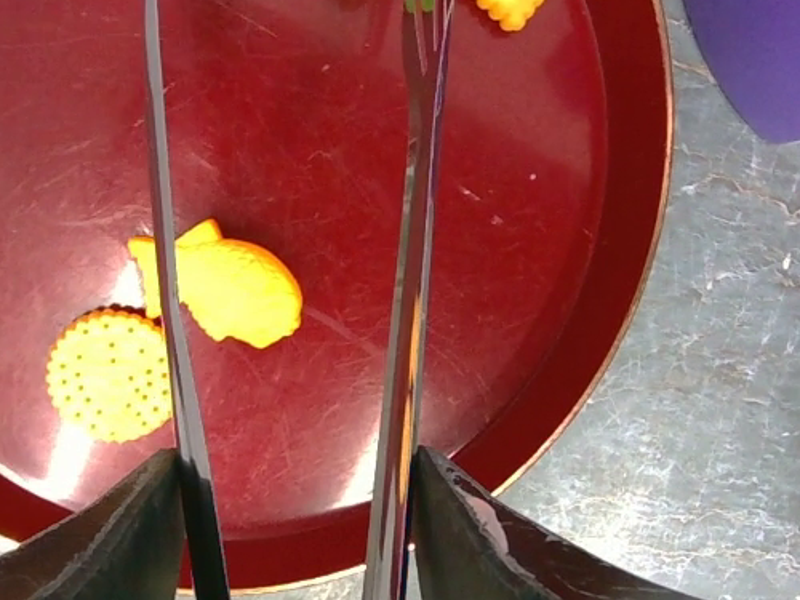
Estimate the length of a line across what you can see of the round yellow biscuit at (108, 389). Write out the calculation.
Actual size ≈ 4.7 cm
Endpoints: (100, 311), (114, 441)
Apparent size = sqrt((114 - 100)^2 + (441 - 311)^2) = 131 px
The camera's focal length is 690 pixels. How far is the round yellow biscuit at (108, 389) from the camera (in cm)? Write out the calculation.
Distance = focal length * actual size / apparent size = 690 * 4.7 / 131 = 24.8 cm
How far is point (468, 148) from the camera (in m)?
0.25
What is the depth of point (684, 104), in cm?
25.6
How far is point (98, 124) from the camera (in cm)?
23.7
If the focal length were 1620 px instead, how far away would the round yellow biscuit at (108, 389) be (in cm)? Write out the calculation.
Distance = focal length * actual size / apparent size = 1620 * 4.7 / 131 = 58.1 cm
